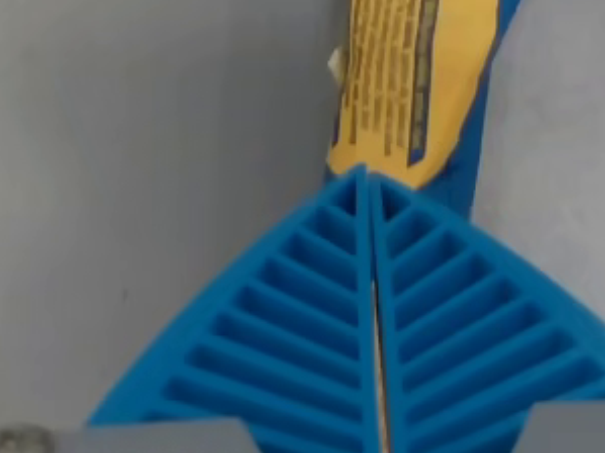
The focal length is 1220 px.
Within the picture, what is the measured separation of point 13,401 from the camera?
1.057 feet

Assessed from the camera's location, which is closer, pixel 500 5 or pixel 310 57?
pixel 500 5

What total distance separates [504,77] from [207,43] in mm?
67

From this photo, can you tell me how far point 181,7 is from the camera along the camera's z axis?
0.267 m

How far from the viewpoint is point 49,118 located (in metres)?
0.282

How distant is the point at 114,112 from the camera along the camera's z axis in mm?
280

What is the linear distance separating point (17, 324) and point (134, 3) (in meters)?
0.091

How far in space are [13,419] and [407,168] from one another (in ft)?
0.451

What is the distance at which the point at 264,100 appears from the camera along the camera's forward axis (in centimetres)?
27.8

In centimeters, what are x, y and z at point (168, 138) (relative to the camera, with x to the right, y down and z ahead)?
(-3.1, -2.0, 28.3)

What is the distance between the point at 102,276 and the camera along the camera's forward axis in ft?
0.992

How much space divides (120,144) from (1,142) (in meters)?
0.027

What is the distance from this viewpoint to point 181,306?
0.306 meters

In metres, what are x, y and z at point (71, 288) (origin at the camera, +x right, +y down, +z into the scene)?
(-0.056, 0.015, 0.304)

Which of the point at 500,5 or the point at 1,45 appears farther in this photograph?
the point at 1,45

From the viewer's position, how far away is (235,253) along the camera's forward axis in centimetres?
29.8

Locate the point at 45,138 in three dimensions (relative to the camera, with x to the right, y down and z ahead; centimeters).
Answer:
(-5.9, -2.0, 28.4)

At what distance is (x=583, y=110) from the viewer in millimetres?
275

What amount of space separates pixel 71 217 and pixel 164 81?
0.043m

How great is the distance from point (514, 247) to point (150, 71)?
0.316 feet
